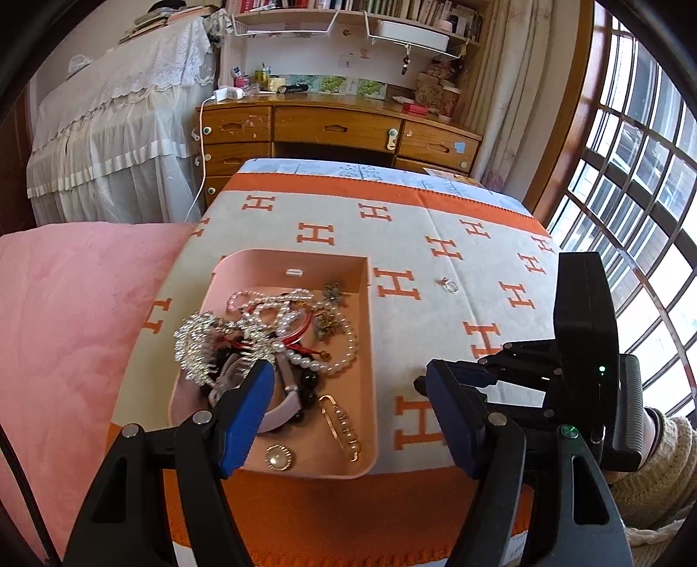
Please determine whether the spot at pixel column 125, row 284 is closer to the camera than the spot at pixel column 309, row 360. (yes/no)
No
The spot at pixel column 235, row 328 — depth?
7.3 inches
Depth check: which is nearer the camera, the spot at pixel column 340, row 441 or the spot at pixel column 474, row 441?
The spot at pixel column 474, row 441
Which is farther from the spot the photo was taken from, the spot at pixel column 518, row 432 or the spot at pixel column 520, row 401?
The spot at pixel column 520, row 401
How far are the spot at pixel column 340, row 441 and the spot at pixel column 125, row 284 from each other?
19.5 inches
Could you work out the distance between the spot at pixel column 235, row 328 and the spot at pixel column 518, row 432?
7.2 inches
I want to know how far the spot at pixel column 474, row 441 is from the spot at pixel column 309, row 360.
5.6 inches
